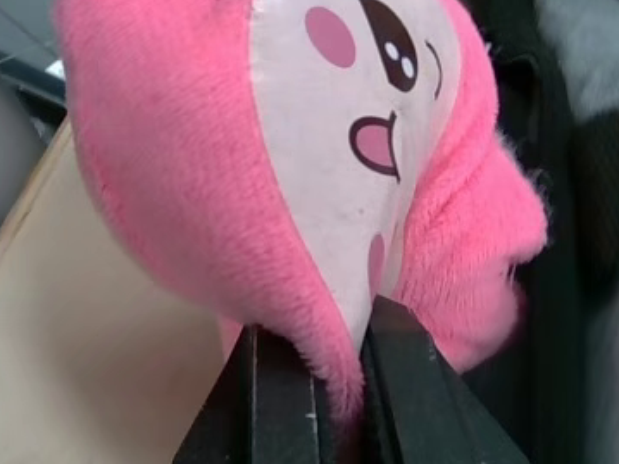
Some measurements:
pixel [114, 25] depth from viewpoint	3.0 inches
pixel [114, 25] / pixel [516, 0] distance	7.2 inches
pixel [462, 221] observed depth	4.5 inches
true distance pixel [337, 399] to pixel [362, 45]	1.8 inches
3D distance between pixel [462, 221] and pixel [216, 209]	2.2 inches
